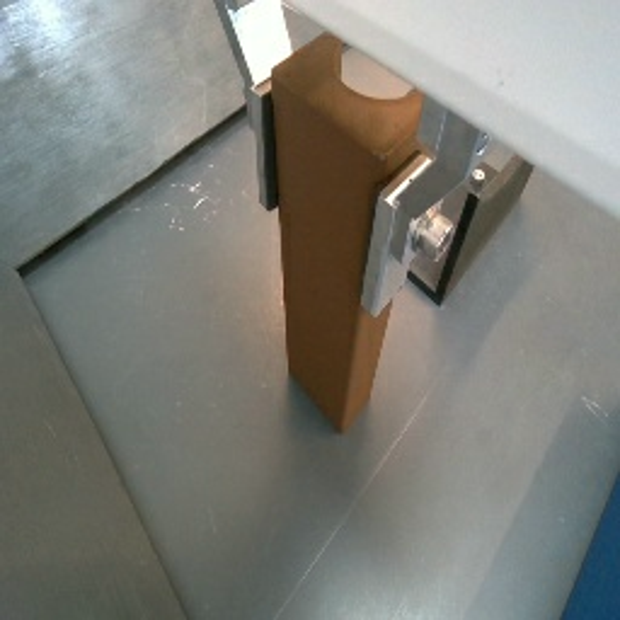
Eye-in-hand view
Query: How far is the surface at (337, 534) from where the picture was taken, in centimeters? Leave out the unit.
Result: 20.1
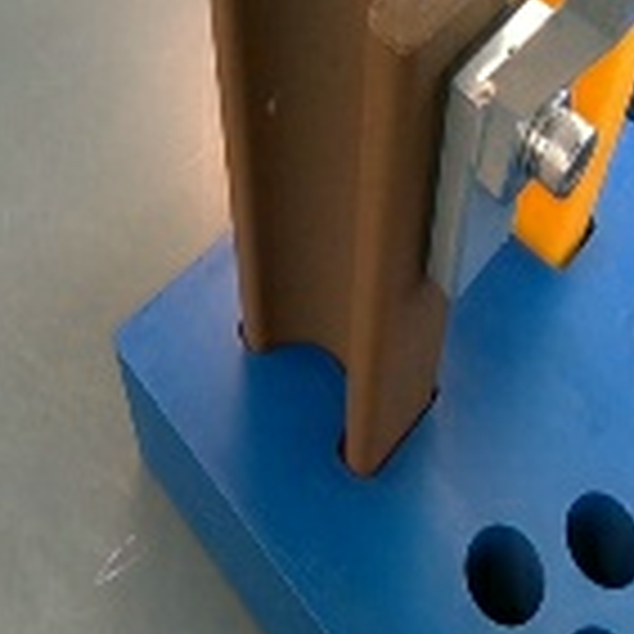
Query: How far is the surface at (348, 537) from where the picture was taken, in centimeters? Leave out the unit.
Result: 16.4
